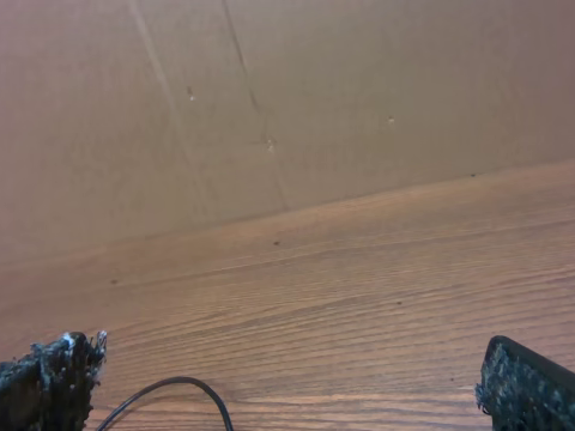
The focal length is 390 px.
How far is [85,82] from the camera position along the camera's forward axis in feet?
2.094

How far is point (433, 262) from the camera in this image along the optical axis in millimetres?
422

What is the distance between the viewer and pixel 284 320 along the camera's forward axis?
0.410 meters

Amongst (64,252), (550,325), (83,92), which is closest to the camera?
(550,325)

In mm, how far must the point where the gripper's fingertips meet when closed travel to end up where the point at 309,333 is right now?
297

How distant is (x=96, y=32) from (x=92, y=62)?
1.84 inches

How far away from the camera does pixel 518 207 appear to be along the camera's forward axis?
469mm

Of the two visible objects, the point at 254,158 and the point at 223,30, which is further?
the point at 254,158

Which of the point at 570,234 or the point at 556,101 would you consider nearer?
the point at 570,234

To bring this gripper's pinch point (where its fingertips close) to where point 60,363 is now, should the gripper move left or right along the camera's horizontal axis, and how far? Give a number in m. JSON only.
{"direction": "left", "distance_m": 0.048}

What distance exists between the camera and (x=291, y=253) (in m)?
0.532

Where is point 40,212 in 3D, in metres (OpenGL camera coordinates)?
(-0.494, 0.006, -0.780)

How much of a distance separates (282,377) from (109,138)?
52.9 centimetres

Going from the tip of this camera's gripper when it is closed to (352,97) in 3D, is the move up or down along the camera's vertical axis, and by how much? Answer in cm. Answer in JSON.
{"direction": "up", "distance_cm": 20.7}

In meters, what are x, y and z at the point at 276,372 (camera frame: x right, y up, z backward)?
(-0.010, -0.141, -0.348)

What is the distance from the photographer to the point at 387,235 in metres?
0.501

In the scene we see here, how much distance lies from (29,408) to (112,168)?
2.281 feet

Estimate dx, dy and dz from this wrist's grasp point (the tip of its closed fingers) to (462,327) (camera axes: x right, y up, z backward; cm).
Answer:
(14.9, -6.2, -23.5)

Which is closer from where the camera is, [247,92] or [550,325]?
[550,325]

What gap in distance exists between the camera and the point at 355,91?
56.2cm

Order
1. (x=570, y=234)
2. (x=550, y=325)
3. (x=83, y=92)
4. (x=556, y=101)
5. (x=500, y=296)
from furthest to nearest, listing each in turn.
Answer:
1. (x=83, y=92)
2. (x=556, y=101)
3. (x=570, y=234)
4. (x=500, y=296)
5. (x=550, y=325)

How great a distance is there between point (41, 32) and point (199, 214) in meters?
0.381

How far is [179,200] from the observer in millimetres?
703

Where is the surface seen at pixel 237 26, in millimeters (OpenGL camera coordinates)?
(-71, 271, -555)

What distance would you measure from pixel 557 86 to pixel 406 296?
0.371 m

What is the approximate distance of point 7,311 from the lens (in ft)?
2.070

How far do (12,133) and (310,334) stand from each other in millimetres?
674
